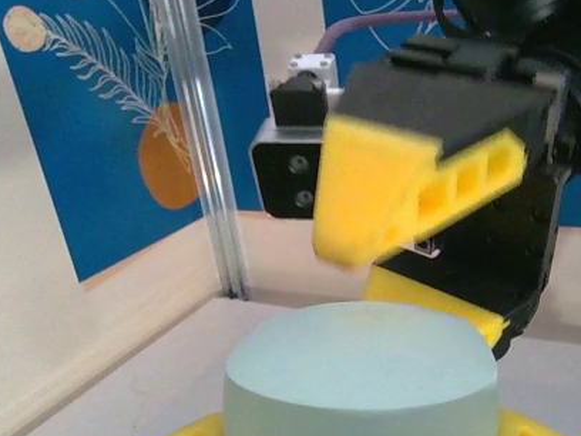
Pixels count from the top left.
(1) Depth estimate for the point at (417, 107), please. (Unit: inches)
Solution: 5.9 in
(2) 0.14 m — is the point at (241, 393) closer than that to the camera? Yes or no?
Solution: yes
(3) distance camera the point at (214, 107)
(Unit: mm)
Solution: 905 mm
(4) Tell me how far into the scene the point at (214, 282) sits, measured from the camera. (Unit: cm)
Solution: 98.1 cm
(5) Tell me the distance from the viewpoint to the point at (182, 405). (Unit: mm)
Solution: 672 mm
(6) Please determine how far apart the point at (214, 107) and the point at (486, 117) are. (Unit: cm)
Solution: 79.6 cm
